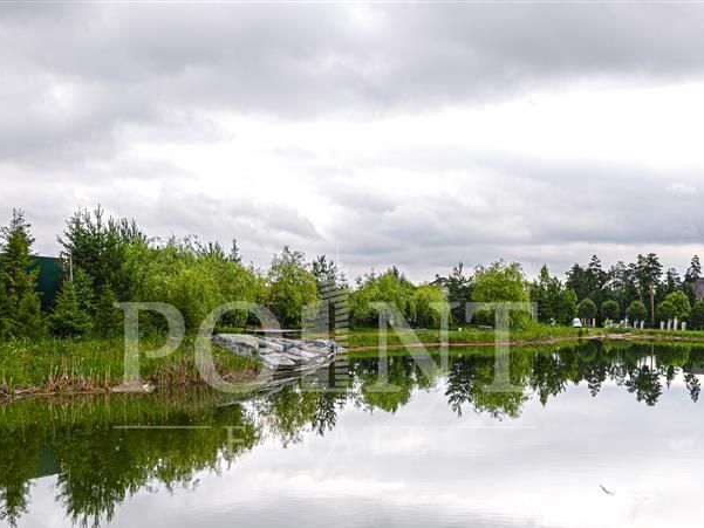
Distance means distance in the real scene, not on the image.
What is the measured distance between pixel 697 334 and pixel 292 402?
4638 cm

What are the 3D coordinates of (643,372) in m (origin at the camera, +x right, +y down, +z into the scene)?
(11.91, 4.46, 30.21)

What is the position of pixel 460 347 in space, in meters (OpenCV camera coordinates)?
(6.47, 4.96, 43.65)

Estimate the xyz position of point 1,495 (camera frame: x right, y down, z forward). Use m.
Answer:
(-5.07, 3.36, 10.37)

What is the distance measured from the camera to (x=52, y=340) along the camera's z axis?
23985mm

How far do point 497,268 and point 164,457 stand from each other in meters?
41.9

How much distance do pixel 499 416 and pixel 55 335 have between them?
16087 mm

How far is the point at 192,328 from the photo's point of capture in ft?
90.7

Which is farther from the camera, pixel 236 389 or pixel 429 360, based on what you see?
pixel 429 360

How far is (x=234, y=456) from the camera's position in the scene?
43.4 feet

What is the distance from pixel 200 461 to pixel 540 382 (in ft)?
53.1

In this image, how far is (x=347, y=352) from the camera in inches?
1486

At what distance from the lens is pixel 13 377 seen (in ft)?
63.0

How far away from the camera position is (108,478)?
37.1 feet

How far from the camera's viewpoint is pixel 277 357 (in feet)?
92.6

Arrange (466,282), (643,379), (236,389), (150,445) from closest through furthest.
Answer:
1. (150,445)
2. (236,389)
3. (643,379)
4. (466,282)

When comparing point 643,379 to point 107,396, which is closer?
point 107,396

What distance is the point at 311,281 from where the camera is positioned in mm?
40383

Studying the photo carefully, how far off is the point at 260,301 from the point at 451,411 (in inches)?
845

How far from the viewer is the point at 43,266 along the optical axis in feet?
93.1

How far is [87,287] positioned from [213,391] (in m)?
8.54

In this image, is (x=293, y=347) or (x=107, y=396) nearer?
(x=107, y=396)

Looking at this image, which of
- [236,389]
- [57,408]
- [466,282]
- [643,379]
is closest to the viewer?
[57,408]
